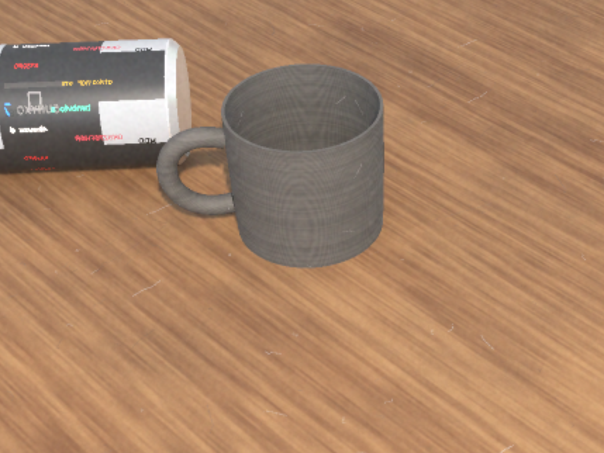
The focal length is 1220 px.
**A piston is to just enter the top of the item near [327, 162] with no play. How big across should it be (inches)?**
2.9

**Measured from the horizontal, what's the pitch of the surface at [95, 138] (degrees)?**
88

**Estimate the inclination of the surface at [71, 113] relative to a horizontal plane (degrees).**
64

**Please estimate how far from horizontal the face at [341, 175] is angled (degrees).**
89

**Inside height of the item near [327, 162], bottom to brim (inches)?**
2.5

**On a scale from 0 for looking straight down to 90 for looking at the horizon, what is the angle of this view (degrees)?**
52

